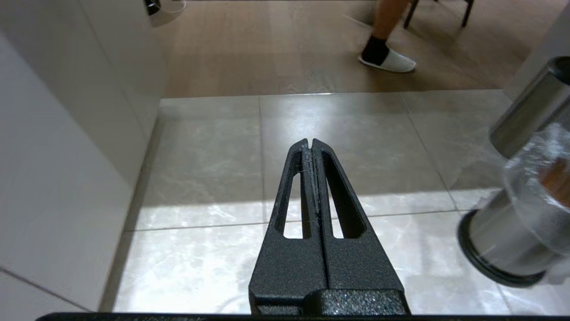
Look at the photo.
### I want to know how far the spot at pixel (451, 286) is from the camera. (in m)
That's 0.767 m.

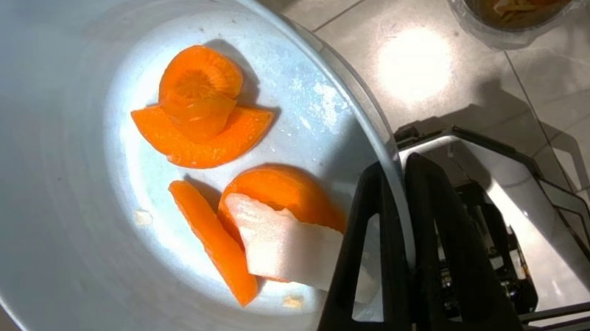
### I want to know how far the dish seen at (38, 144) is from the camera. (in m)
That's 0.142 m.

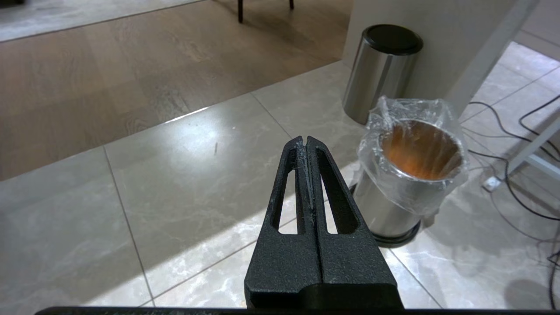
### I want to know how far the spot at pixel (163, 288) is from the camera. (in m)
That's 0.731 m.

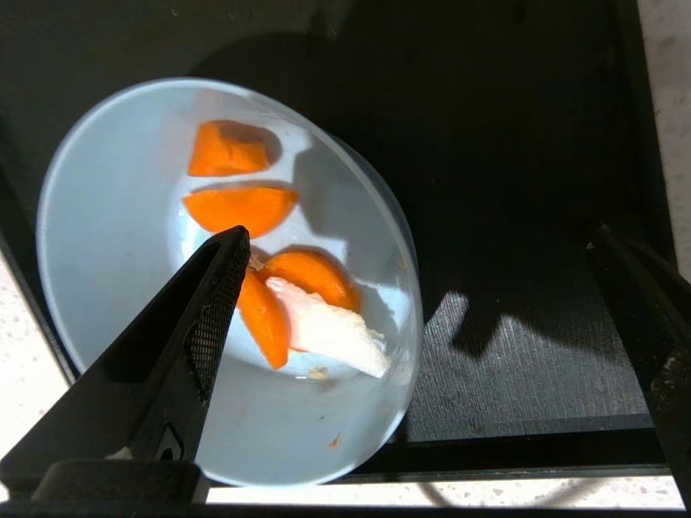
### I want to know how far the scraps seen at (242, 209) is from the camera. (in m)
That's 0.152 m.

